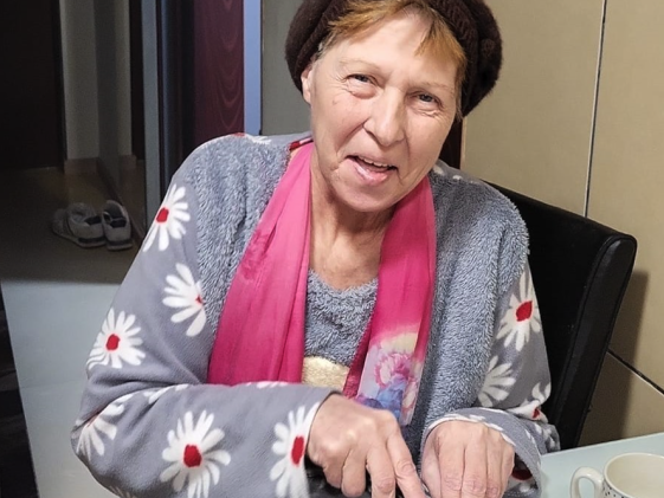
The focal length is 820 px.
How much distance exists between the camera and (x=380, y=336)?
3.24 feet

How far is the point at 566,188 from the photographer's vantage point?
4.06 ft

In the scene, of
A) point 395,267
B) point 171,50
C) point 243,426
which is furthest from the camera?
point 171,50

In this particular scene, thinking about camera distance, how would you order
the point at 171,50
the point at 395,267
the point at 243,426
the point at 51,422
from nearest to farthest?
the point at 243,426 → the point at 395,267 → the point at 51,422 → the point at 171,50

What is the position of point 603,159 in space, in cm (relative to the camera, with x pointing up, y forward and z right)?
(13, 114, 38)

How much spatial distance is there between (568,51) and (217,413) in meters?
0.74

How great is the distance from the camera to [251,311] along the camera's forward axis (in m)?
0.97

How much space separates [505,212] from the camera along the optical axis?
1065 millimetres

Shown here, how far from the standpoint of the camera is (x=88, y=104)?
427 centimetres

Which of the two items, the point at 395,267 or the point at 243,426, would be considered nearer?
the point at 243,426

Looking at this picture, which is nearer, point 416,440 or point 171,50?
point 416,440

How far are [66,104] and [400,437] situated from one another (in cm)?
380

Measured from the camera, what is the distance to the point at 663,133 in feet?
3.30

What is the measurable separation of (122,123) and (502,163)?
8.74ft

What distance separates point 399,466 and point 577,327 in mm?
374

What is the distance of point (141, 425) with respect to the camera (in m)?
0.88

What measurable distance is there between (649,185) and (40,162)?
3.82m

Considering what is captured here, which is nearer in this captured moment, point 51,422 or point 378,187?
point 378,187

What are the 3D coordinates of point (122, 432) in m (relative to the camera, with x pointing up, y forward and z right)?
(-0.20, 0.89, -0.23)

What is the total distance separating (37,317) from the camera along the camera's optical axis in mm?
2829

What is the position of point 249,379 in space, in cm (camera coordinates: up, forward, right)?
(-16, 99, -10)

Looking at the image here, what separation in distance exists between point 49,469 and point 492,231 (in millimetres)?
1485

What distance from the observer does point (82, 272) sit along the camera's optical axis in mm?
3225
